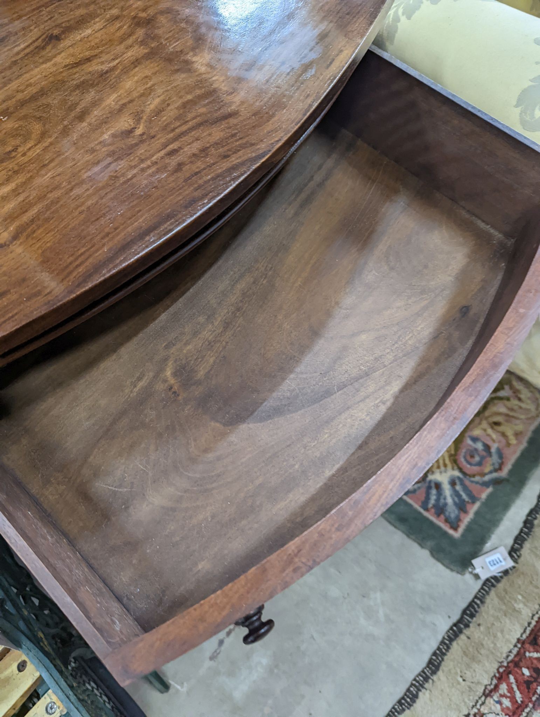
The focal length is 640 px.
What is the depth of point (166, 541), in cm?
60.9
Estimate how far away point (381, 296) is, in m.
0.705
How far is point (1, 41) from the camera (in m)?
0.653
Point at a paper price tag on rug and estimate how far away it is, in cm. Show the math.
Position in the image: (492, 563)
Opposite edges: (472, 571), (510, 557)
Apparent size = √((510 - 472)² + (571 - 557)²) = 40 px
Real size ≈ 6.0 cm
Depth = focal length × real size / apparent size = 640 × 6.0 / 40 = 96.0 cm
